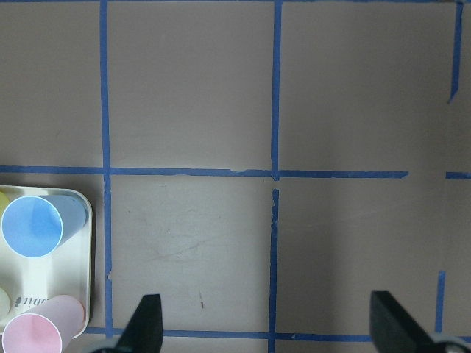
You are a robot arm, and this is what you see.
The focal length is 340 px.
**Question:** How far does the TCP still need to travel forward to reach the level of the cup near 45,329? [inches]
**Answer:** 11.4

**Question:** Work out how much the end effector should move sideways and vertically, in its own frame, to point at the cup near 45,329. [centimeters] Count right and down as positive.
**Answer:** -28.2, 18.7

